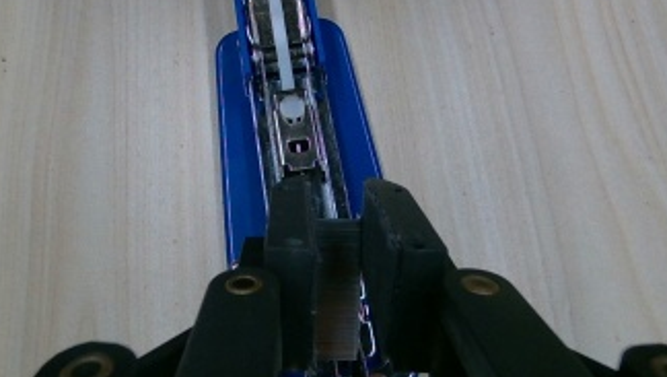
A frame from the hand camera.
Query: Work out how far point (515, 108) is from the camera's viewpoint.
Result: Its depth is about 17.3 cm.
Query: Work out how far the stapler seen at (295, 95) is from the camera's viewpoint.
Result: Its depth is about 13.4 cm.
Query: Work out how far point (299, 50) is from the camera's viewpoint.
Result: Its depth is about 13.9 cm.
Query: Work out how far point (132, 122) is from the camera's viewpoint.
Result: Its depth is about 16.3 cm.
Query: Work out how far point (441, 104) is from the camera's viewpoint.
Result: Its depth is about 17.1 cm.
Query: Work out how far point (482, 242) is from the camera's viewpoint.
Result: Its depth is about 16.0 cm.
